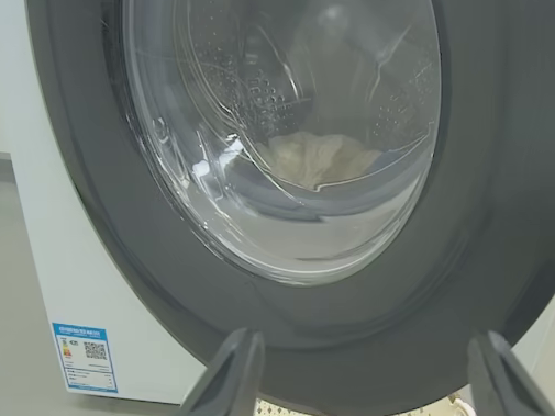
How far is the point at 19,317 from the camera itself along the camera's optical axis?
0.92 metres

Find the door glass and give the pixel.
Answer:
(320, 158)

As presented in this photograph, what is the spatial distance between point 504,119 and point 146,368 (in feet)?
1.84

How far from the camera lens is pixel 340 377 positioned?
35.5 centimetres

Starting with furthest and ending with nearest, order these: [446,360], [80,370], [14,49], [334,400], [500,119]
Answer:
[80,370] > [14,49] > [334,400] > [446,360] > [500,119]

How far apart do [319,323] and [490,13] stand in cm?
21.9

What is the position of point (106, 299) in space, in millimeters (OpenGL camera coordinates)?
(-192, -106, -637)

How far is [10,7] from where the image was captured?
1.686ft

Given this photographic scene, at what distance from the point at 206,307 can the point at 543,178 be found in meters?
0.27

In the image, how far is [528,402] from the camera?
75 mm

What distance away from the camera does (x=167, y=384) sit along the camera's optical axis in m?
0.68

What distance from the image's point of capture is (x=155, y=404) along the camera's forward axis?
2.417 feet

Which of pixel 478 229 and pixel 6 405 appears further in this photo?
pixel 6 405

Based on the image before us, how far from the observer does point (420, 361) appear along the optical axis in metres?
0.31

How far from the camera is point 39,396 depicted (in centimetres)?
75.3

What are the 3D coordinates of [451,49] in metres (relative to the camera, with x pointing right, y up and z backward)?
(0.085, 0.077, -0.262)

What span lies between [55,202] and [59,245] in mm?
52

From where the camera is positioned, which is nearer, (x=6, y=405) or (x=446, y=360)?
(x=446, y=360)
